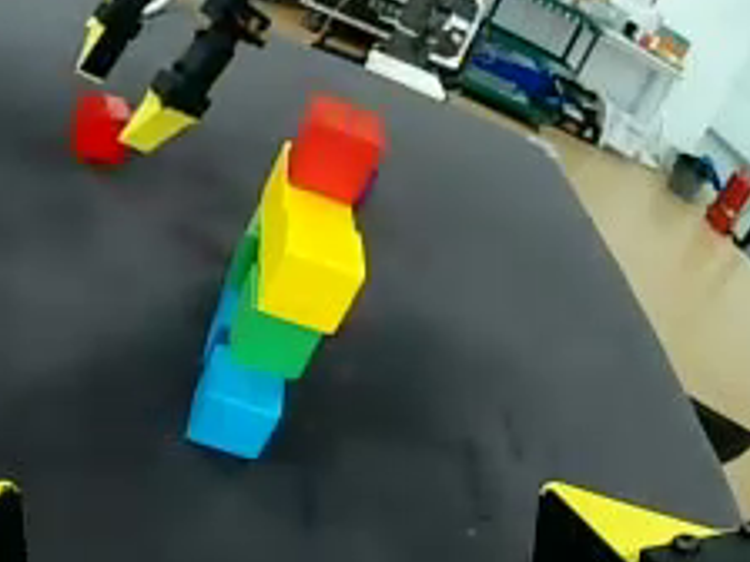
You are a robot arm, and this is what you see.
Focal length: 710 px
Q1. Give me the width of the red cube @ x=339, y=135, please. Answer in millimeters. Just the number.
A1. 35

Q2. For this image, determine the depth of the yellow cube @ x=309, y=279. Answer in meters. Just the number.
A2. 0.250

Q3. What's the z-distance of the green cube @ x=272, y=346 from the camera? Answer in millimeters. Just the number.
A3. 268

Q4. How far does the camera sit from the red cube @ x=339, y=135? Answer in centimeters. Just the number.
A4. 27.8

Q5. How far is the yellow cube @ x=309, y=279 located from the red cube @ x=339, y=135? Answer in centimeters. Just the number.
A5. 6.3

